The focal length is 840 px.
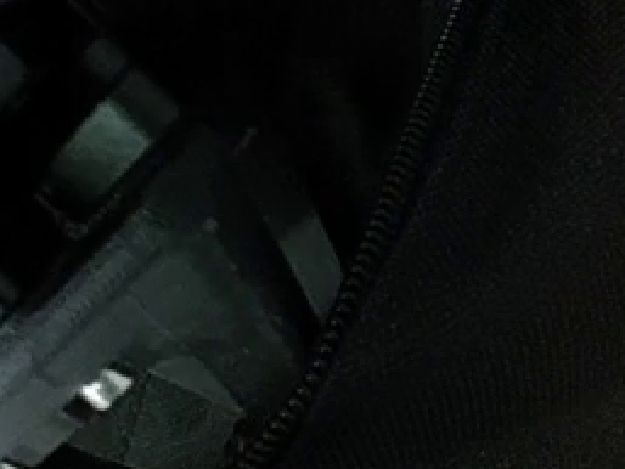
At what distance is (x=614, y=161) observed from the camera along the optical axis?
163mm

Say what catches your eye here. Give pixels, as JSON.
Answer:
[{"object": "zip", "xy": [390, 195]}]

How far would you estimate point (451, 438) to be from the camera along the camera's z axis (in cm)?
15.9

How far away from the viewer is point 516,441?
15.7 cm

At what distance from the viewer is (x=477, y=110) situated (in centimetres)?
17.0

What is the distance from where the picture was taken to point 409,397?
16.2cm

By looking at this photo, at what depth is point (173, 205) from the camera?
0.350ft

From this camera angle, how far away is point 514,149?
0.551ft

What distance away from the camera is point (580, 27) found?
0.168 metres
